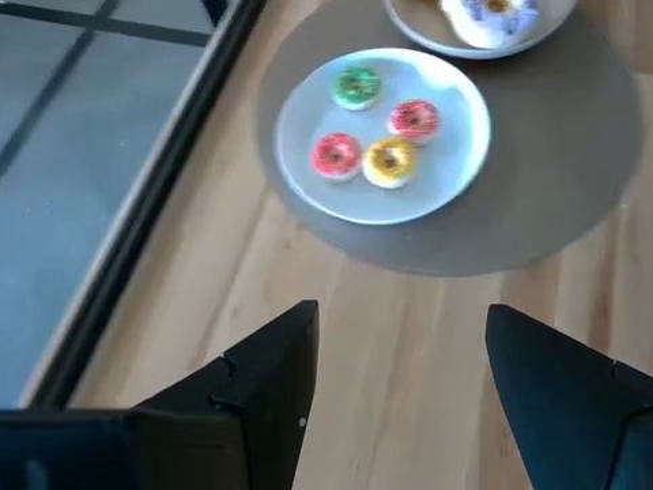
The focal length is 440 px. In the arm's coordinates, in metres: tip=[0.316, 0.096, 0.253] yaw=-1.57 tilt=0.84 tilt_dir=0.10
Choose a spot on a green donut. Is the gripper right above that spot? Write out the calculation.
Green donut: pixel (358, 80)
Where the gripper would land: (423, 434)
Error right in the image ≈ -0.047 m
Error up in the image ≈ 0.327 m
Image right, in the arm's axes = (cos(yaw), sin(yaw)) = (cos(-1.57), sin(-1.57)) = (0.001, -1.000)
Image up, in the arm's axes = (-sin(yaw), cos(yaw)) = (1.000, 0.001)
Move = error right * image right + error up * image up = -0.047 * (0.001, -1.000) + 0.327 * (1.000, 0.001) = (0.327, 0.047) m
Goal = tip + move = (0.316, 0.096) + (0.327, 0.047) = (0.643, 0.143) m
Length of the move = sqrt(0.327^2 + 0.047^2) = 0.330 m
Lined up (within 0.02 m)? 0.330 >= 0.02, so no
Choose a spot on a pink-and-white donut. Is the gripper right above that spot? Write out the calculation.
Pink-and-white donut: pixel (336, 151)
Where the gripper would land: (423, 434)
Error right in the image ≈ -0.068 m
Error up in the image ≈ 0.244 m
Image right, in the arm's axes = (cos(yaw), sin(yaw)) = (cos(-1.57), sin(-1.57)) = (0.001, -1.000)
Image up, in the arm's axes = (-sin(yaw), cos(yaw)) = (1.000, 0.001)
Move = error right * image right + error up * image up = -0.068 * (0.001, -1.000) + 0.244 * (1.000, 0.001) = (0.244, 0.068) m
Goal = tip + move = (0.316, 0.096) + (0.244, 0.068) = (0.560, 0.164) m
Length of the move = sqrt(0.244^2 + 0.068^2) = 0.253 m
Lined up (within 0.02 m)? 0.253 >= 0.02, so no
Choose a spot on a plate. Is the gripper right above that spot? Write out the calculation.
Plate: pixel (418, 76)
Where the gripper would land: (423, 434)
Error right in the image ≈ 0.014 m
Error up in the image ≈ 0.337 m
Image right, in the arm's axes = (cos(yaw), sin(yaw)) = (cos(-1.57), sin(-1.57)) = (0.001, -1.000)
Image up, in the arm's axes = (-sin(yaw), cos(yaw)) = (1.000, 0.001)
Move = error right * image right + error up * image up = 0.014 * (0.001, -1.000) + 0.337 * (1.000, 0.001) = (0.337, -0.014) m
Goal = tip + move = (0.316, 0.096) + (0.337, -0.014) = (0.653, 0.082) m
Length of the move = sqrt(0.337^2 + (-0.014)^2) = 0.337 m
Lined up (within 0.02 m)? 0.337 >= 0.02, so no
